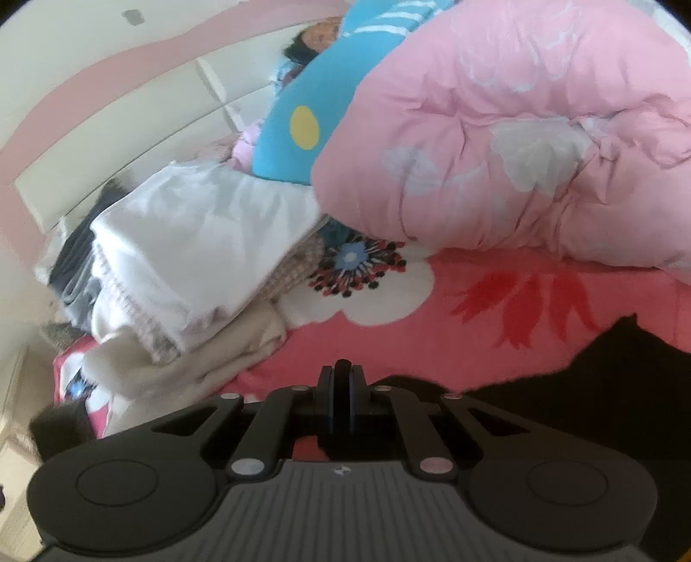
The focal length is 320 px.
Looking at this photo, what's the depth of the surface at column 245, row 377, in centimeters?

29.9 centimeters

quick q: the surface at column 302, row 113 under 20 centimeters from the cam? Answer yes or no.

No

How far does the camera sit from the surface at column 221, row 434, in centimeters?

7.2 centimeters

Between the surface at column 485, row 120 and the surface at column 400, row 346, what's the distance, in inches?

8.2 inches

